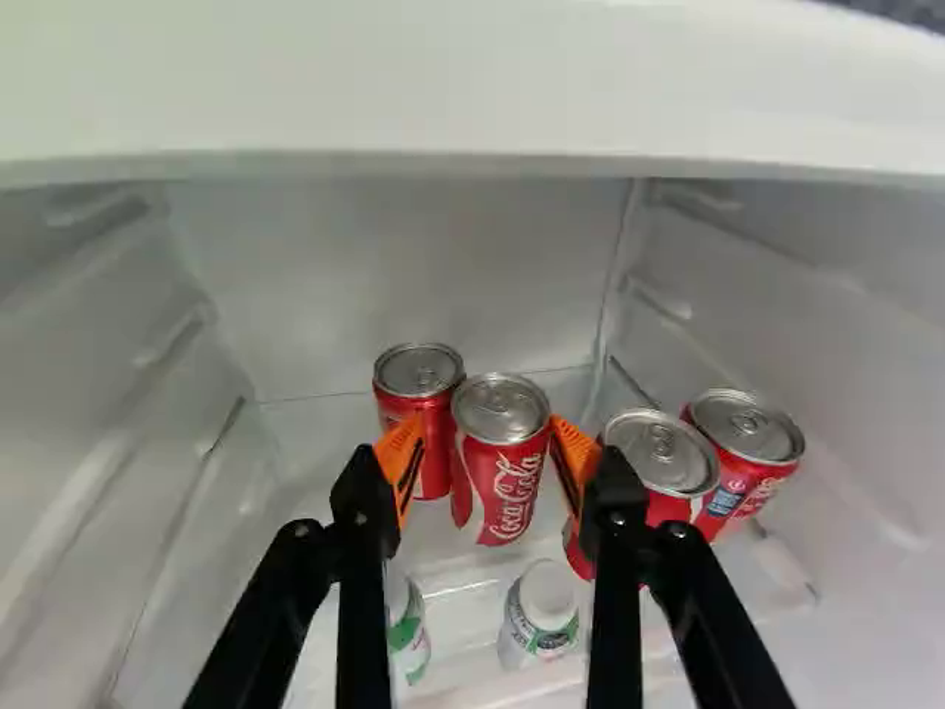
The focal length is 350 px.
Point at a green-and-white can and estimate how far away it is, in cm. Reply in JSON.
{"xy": [539, 628], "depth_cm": 23.6}
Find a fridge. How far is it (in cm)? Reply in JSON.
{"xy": [654, 203], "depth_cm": 31.2}
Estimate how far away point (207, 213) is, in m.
0.254
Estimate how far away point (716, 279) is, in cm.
25.7
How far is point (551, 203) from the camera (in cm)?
30.9
